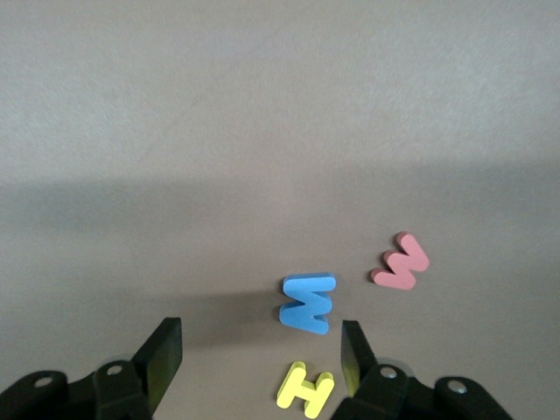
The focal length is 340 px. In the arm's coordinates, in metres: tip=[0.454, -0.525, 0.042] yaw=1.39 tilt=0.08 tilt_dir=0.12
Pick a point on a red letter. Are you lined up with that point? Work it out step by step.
Red letter: pixel (401, 261)
Spot straight below the gripper: (264, 298)
Offset right in the image ≈ 0.083 m
Offset up in the image ≈ 0.025 m
Image right, in the arm's axes = (cos(yaw), sin(yaw)) = (cos(1.39), sin(1.39)) = (0.180, 0.984)
Image up, in the arm's axes = (-sin(yaw), cos(yaw)) = (-0.984, 0.180)
Move = offset right * image right + offset up * image up = 0.083 * (0.180, 0.984) + 0.025 * (-0.984, 0.180) = (-0.010, 0.086) m
Target = tip + move = (0.454, -0.525) + (-0.010, 0.086) = (0.444, -0.439) m
Distance to move = sqrt((-0.010)^2 + 0.086^2) = 0.087 m
Lined up (within 0.02 m)? 0.087 >= 0.02, so no
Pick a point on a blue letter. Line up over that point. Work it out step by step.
Blue letter: pixel (308, 303)
Spot straight below the gripper: (264, 298)
Offset right in the image ≈ 0.026 m
Offset up in the image ≈ 0.000 m
Image right, in the arm's axes = (cos(yaw), sin(yaw)) = (cos(1.39), sin(1.39)) = (0.180, 0.984)
Image up, in the arm's axes = (-sin(yaw), cos(yaw)) = (-0.984, 0.180)
Move = offset right * image right + offset up * image up = 0.026 * (0.180, 0.984) + 0.000 * (-0.984, 0.180) = (0.005, 0.026) m
Target = tip + move = (0.454, -0.525) + (0.005, 0.026) = (0.459, -0.499) m
Distance to move = sqrt(0.005^2 + 0.026^2) = 0.026 m
Lined up already (within 0.02 m)? 0.026 >= 0.02, so no
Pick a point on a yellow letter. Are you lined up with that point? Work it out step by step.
Yellow letter: pixel (306, 389)
Spot straight below the gripper: (264, 298)
Offset right in the image ≈ 0.025 m
Offset up in the image ≈ -0.060 m
Image right, in the arm's axes = (cos(yaw), sin(yaw)) = (cos(1.39), sin(1.39)) = (0.180, 0.984)
Image up, in the arm's axes = (-sin(yaw), cos(yaw)) = (-0.984, 0.180)
Move = offset right * image right + offset up * image up = 0.025 * (0.180, 0.984) + (-0.060) * (-0.984, 0.180) = (0.064, 0.014) m
Target = tip + move = (0.454, -0.525) + (0.064, 0.014) = (0.518, -0.511) m
Distance to move = sqrt(0.064^2 + 0.014^2) = 0.066 m
Lined up (within 0.02 m)? 0.066 >= 0.02, so no
